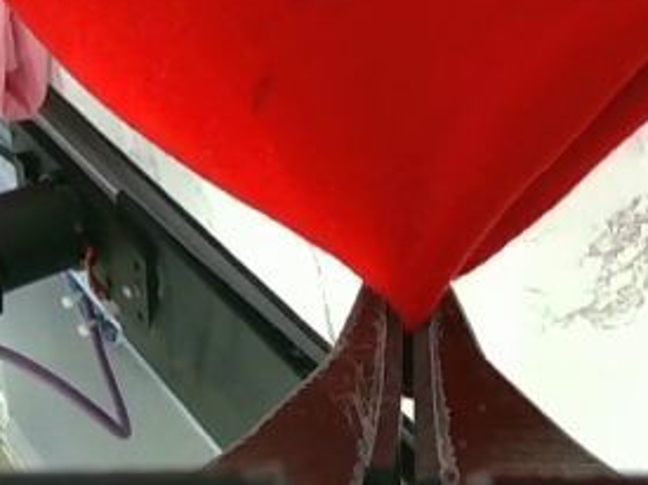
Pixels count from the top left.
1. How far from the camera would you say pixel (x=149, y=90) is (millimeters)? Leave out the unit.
175
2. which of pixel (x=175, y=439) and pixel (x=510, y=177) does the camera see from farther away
pixel (x=175, y=439)
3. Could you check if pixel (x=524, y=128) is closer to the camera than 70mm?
nope
